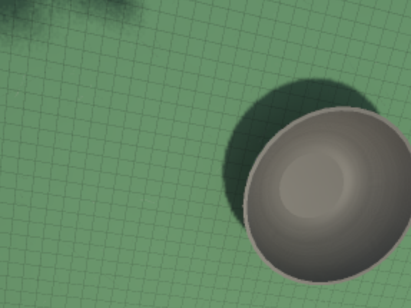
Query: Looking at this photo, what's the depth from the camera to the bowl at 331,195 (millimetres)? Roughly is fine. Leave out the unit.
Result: 455
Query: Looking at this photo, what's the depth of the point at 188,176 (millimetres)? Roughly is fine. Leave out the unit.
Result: 435
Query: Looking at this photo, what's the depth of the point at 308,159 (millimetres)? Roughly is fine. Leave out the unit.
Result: 445
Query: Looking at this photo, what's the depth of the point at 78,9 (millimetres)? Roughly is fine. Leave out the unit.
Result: 397
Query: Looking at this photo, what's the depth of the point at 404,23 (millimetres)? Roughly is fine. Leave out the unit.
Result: 441
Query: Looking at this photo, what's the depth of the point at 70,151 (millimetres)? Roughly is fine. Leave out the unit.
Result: 415
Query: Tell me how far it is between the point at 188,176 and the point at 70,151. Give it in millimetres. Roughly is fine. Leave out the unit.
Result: 98
